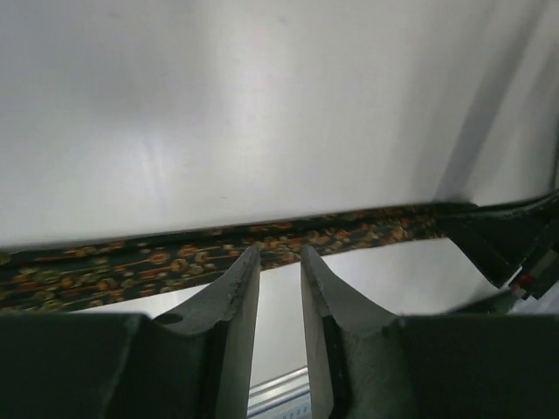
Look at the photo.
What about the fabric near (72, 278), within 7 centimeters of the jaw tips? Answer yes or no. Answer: No.
